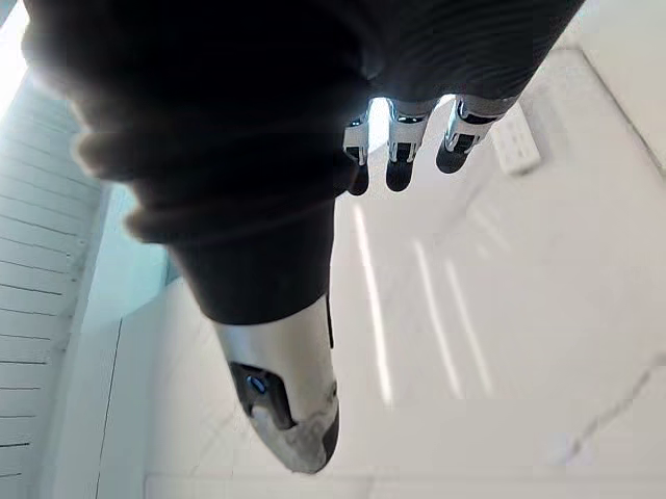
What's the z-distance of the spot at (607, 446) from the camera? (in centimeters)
~47.7 cm

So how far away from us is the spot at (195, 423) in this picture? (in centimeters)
~108.2 cm

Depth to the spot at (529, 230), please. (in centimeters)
~60.6 cm

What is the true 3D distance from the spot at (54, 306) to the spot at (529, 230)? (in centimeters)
~197.1 cm

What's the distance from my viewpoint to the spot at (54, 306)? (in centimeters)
~153.2 cm

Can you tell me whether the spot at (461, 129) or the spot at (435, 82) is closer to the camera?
the spot at (435, 82)

